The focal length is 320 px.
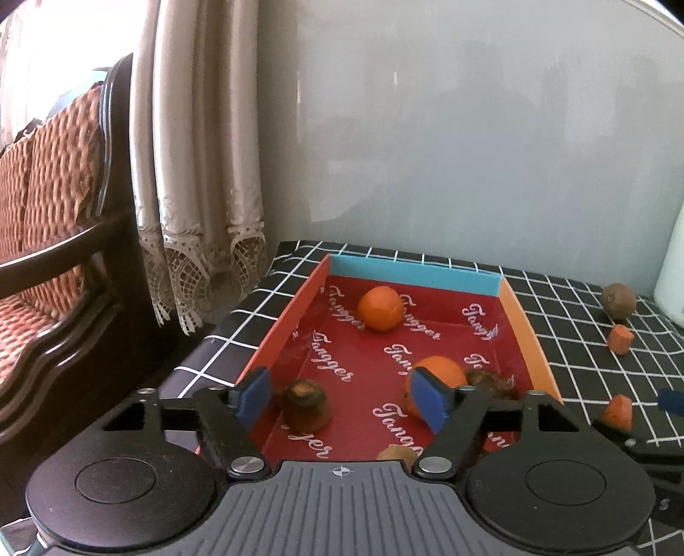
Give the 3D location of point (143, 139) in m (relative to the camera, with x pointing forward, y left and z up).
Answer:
(0.358, 0.288, 0.227)

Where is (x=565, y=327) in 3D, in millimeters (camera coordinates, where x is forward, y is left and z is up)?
(298, -252, -35)

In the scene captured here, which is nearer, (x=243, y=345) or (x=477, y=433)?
(x=477, y=433)

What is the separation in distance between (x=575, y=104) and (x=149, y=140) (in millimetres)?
630

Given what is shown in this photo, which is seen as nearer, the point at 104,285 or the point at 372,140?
the point at 372,140

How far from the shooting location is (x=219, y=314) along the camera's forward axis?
55.5cm

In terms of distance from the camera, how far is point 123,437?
0.200 ft

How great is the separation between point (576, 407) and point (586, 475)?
21.0 centimetres

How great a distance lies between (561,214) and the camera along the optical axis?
397 mm

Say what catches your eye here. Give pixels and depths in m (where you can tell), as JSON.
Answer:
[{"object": "red box", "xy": [295, 319], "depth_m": 0.224}, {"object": "wooden chair", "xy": [51, 213]}, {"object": "curtain", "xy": [200, 170], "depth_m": 0.436}]

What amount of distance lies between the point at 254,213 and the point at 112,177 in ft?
0.945

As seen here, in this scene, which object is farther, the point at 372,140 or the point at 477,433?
the point at 372,140

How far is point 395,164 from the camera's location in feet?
1.463

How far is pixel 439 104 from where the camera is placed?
387mm

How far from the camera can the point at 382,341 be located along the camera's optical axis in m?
0.272

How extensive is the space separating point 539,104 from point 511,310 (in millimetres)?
343

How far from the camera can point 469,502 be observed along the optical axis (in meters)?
0.049

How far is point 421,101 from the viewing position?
392 mm
